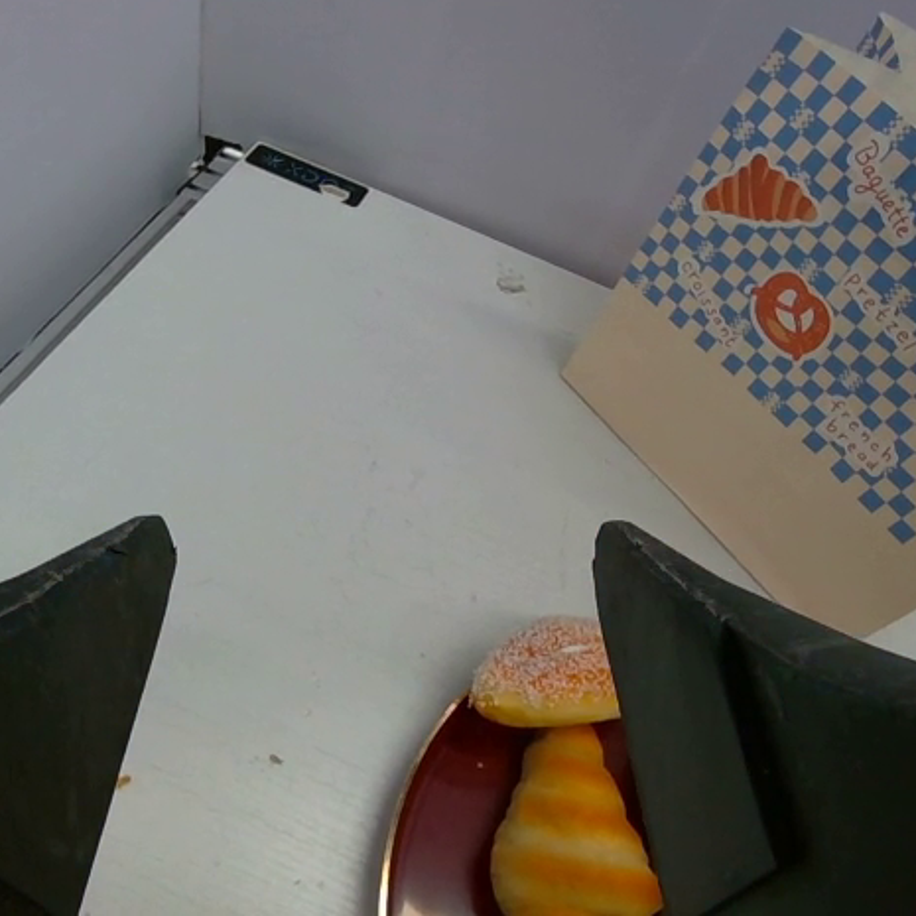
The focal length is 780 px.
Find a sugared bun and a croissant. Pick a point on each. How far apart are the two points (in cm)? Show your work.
Sugared bun: at (546, 678), depth ≈ 38.1 cm
Croissant: at (568, 855), depth ≈ 35.6 cm
Gap in the image plane ≈ 7.6 cm
Depth gap = 38.1 - 35.6 = 2.5 cm
Distance = √(gap in the image plane² + depth gap²) = √(7.6² + 2.5²) = 8.0 cm
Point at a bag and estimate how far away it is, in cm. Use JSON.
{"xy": [818, 349], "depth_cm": 44.8}
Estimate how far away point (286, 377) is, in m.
0.555
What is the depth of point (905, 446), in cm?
42.7
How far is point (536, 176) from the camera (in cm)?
65.7
